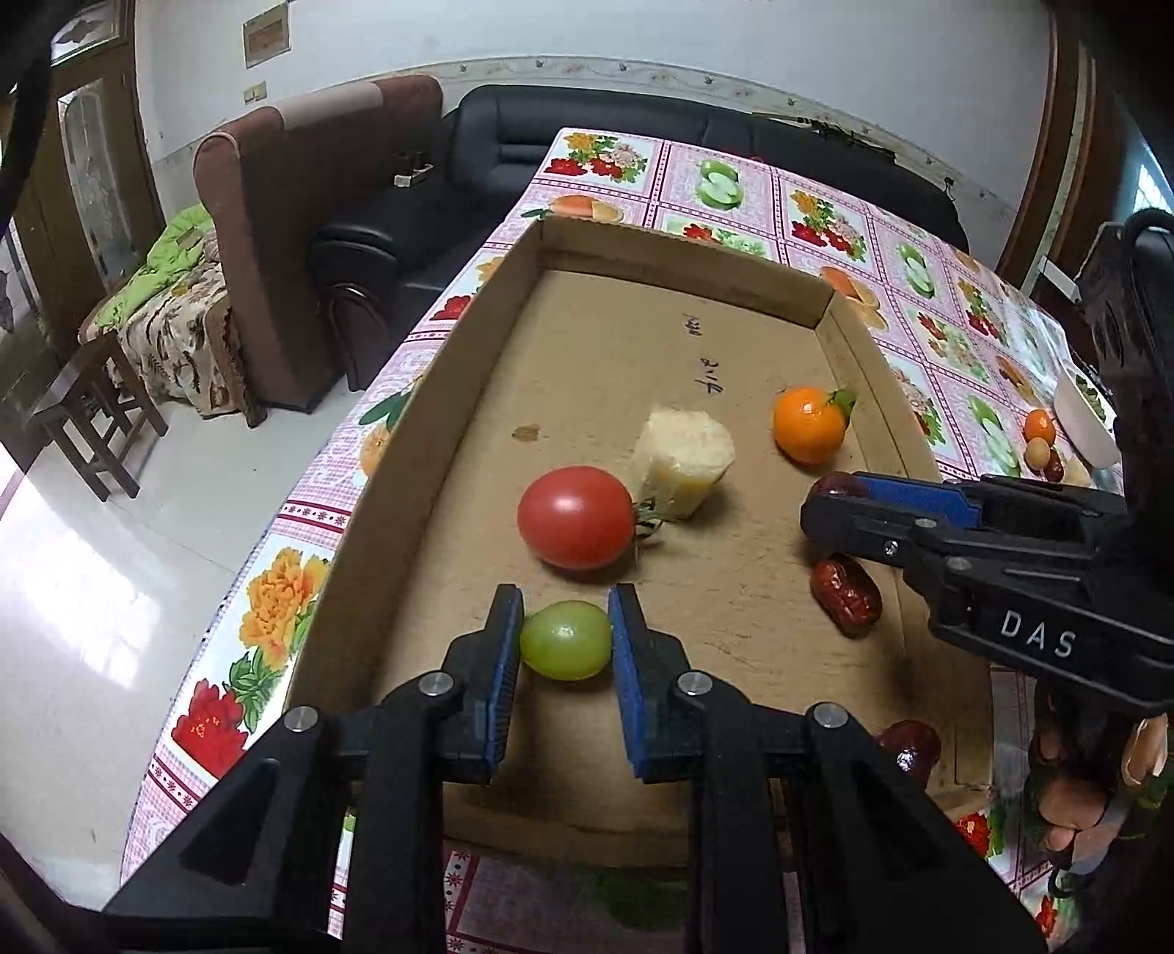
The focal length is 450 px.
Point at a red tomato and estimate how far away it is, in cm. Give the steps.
Pixel: (576, 516)
Endpoints: (530, 483), (625, 553)
Span in pixels = sqrt((625 - 530)^2 + (553 - 483)^2) = 118 px
Actual span ≈ 3.6 cm
Distance = focal length * actual span / span in pixels = 450 * 3.6 / 118 = 13.7 cm
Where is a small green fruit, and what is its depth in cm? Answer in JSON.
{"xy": [565, 641], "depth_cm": 11.0}
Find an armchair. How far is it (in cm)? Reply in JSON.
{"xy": [294, 243], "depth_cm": 91.9}
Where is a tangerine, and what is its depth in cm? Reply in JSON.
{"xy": [806, 433], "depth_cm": 16.9}
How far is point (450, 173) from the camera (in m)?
1.226
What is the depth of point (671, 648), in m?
0.091
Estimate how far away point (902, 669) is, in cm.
12.8
